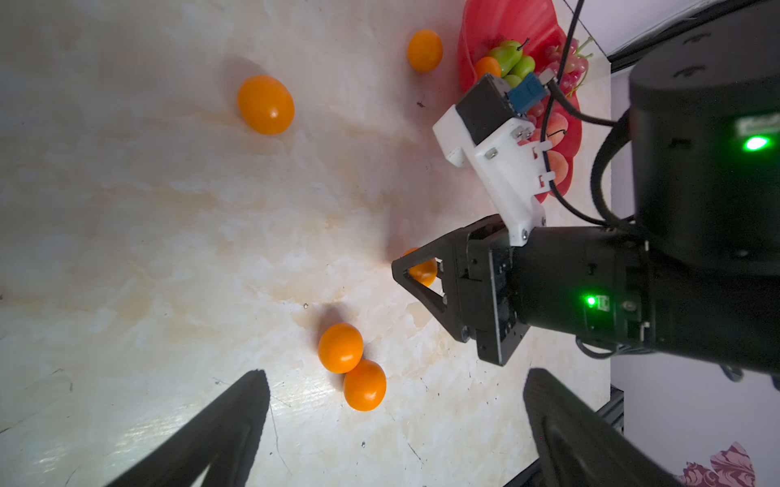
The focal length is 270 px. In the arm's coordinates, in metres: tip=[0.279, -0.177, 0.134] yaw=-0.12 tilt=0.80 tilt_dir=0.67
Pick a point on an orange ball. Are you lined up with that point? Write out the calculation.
Orange ball: pixel (364, 381)
Where the gripper would land, going straight down: (288, 319)
Error right in the image ≈ 0.048 m
Error up in the image ≈ -0.045 m
Image right, in the arm's axes = (cos(yaw), sin(yaw)) = (cos(-0.12), sin(-0.12)) = (0.993, -0.120)
Image up, in the arm's axes = (-sin(yaw), cos(yaw)) = (0.120, 0.993)
Move = error right × image right + error up × image up = 0.048 × (0.993, -0.120) + (-0.045) × (0.120, 0.993) = (0.042, -0.050) m
Goal = tip + move = (0.279, -0.177) + (0.042, -0.050) = (0.321, -0.227) m
Distance to move = √(0.042² + (-0.050)²) = 0.065 m
Lined up (within 0.02 m)? 0.065 ≥ 0.02, so no
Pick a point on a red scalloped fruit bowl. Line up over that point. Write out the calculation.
Red scalloped fruit bowl: pixel (497, 21)
Where the gripper would land, going straight down: (288, 319)
Error right in the image ≈ 0.226 m
Error up in the image ≈ 0.302 m
Image right, in the arm's axes = (cos(yaw), sin(yaw)) = (cos(-0.12), sin(-0.12)) = (0.993, -0.120)
Image up, in the arm's axes = (-sin(yaw), cos(yaw)) = (0.120, 0.993)
Move = error right × image right + error up × image up = 0.226 × (0.993, -0.120) + 0.302 × (0.120, 0.993) = (0.261, 0.273) m
Goal = tip + move = (0.279, -0.177) + (0.261, 0.273) = (0.540, 0.096) m
Distance to move = √(0.261² + 0.273²) = 0.378 m
Lined up already (within 0.02 m)? 0.378 ≥ 0.02, so no
